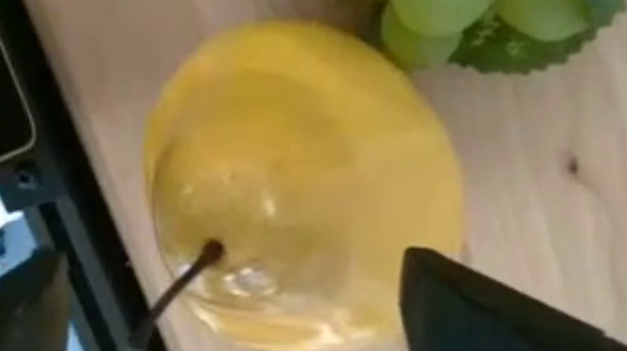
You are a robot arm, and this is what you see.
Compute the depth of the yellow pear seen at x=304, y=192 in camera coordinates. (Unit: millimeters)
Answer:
115
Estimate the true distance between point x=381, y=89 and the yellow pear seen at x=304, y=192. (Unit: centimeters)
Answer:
3.3
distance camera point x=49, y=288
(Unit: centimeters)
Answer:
8.2
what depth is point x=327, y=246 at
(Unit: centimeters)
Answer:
11.9
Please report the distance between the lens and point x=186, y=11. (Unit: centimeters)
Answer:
18.3
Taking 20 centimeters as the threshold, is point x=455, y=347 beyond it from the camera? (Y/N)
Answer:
N
